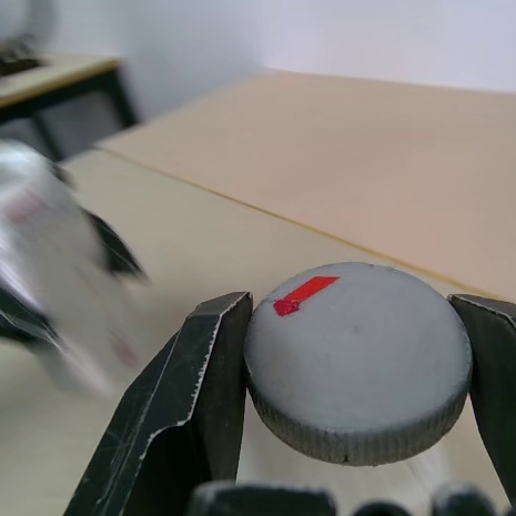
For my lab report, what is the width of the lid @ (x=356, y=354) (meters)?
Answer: 0.043
